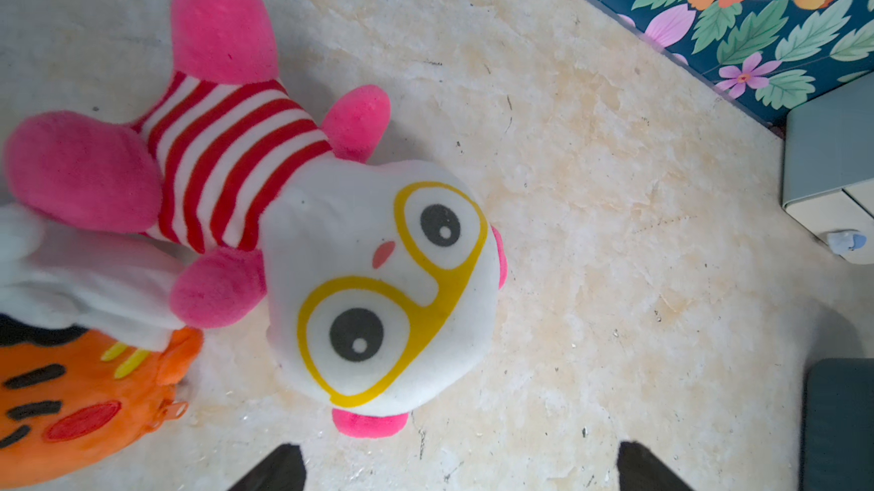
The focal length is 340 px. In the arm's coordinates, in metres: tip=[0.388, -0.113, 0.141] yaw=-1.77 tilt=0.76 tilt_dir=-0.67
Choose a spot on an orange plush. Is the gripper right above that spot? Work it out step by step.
Orange plush: pixel (78, 409)
Where the gripper would land: (409, 414)
Error right in the image ≈ -0.120 m
Error up in the image ≈ 0.009 m
Image right, in the arm's axes = (cos(yaw), sin(yaw)) = (cos(-1.77), sin(-1.77)) = (-0.198, -0.980)
Image up, in the arm's axes = (-sin(yaw), cos(yaw)) = (0.980, -0.198)
Move = error right * image right + error up * image up = -0.120 * (-0.198, -0.980) + 0.009 * (0.980, -0.198) = (0.033, 0.116) m
Target = tip + move = (0.388, -0.113) + (0.033, 0.116) = (0.421, 0.003) m
Length of the move = sqrt(0.033^2 + 0.116^2) = 0.121 m
Lined up (within 0.02 m)? 0.121 >= 0.02, so no
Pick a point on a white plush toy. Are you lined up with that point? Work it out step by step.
White plush toy: pixel (380, 279)
Where the gripper would land: (409, 414)
Error right in the image ≈ -0.020 m
Error up in the image ≈ 0.054 m
Image right, in the arm's axes = (cos(yaw), sin(yaw)) = (cos(-1.77), sin(-1.77)) = (-0.198, -0.980)
Image up, in the arm's axes = (-sin(yaw), cos(yaw)) = (0.980, -0.198)
Move = error right * image right + error up * image up = -0.020 * (-0.198, -0.980) + 0.054 * (0.980, -0.198) = (0.057, 0.009) m
Target = tip + move = (0.388, -0.113) + (0.057, 0.009) = (0.445, -0.104) m
Length of the move = sqrt(0.057^2 + 0.009^2) = 0.058 m
Lined up (within 0.02 m)? 0.058 >= 0.02, so no
